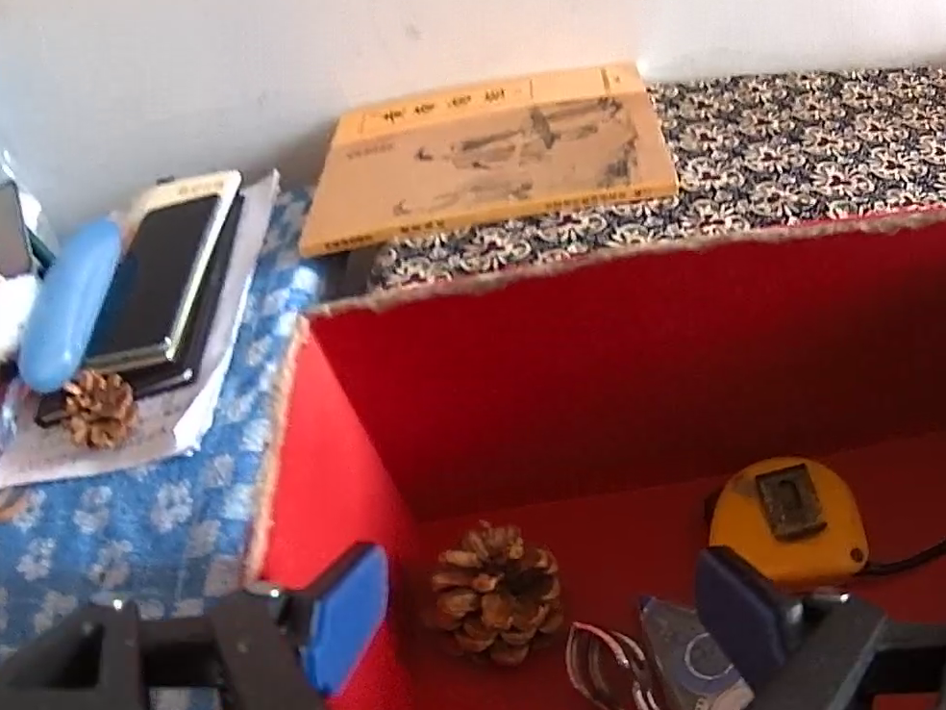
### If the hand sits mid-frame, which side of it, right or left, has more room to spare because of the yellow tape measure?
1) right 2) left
2)

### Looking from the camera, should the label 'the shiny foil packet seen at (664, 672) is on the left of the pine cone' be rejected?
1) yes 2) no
1)

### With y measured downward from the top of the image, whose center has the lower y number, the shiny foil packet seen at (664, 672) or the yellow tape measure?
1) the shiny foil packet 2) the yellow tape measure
2)

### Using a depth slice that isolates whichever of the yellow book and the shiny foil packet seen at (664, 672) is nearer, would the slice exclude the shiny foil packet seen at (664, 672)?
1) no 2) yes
1)

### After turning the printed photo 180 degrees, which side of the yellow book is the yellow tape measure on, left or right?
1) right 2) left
2)

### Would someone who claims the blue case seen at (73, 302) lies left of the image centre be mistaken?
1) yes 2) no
2)

